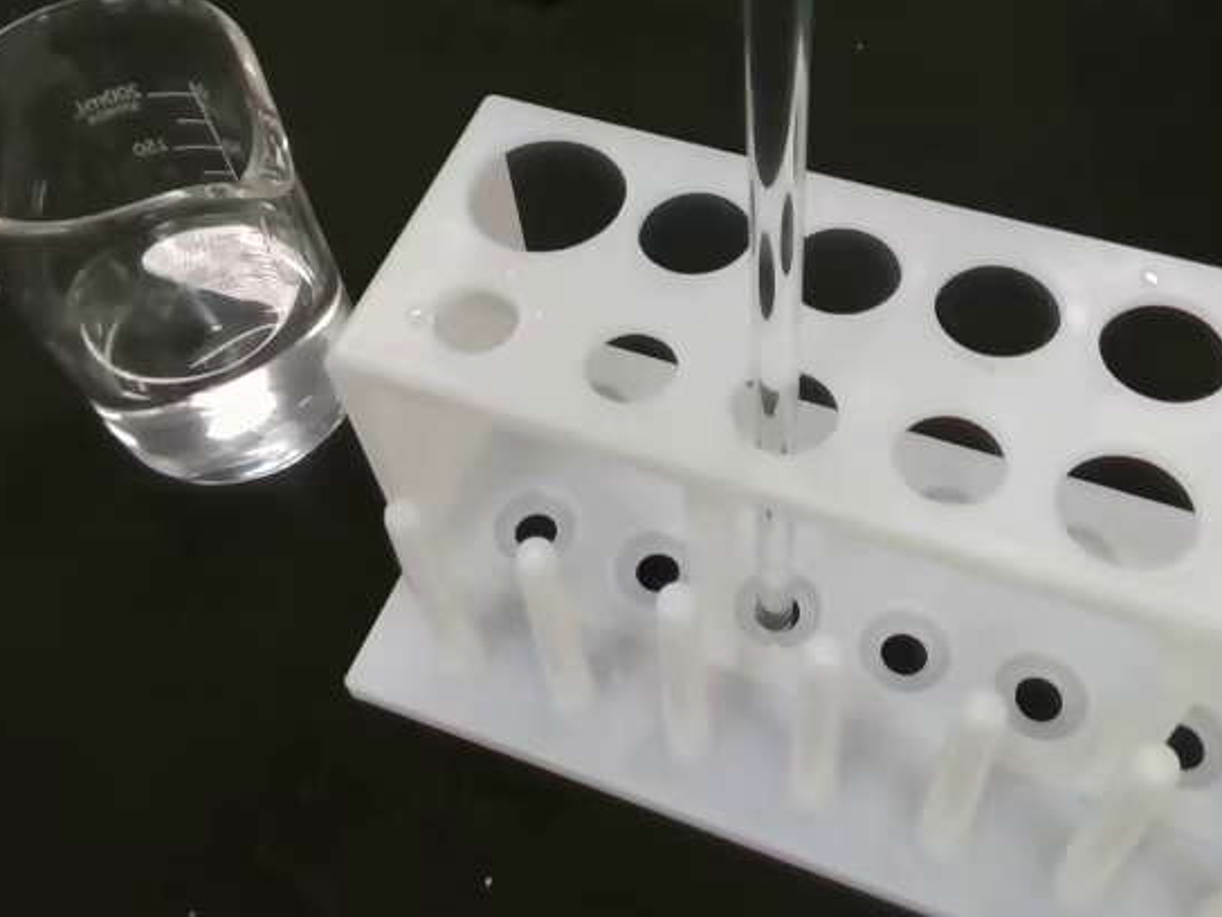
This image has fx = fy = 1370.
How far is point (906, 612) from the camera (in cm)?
30.0
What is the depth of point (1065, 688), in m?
0.288
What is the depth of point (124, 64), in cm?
30.5
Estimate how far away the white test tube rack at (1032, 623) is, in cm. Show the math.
Real size ~ 13.2 cm
Edges: (787, 860), (942, 208)
Size in the image = sqrt((942 - 787)**2 + (860 - 208)**2) = 670 px
Distance from the camera = focal length * real size / size in the image = 1370 * 13.2 / 670 = 27.0 cm
